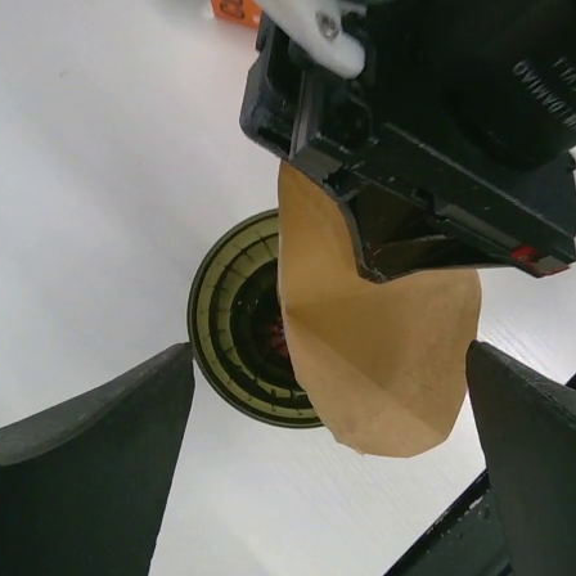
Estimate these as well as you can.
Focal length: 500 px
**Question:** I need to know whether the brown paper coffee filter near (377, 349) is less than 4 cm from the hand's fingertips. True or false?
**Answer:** False.

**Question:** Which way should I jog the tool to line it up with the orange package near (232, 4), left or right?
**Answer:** Pretty sure it's left.

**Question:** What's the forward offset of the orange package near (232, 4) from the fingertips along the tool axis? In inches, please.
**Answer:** Still 16.2 in.

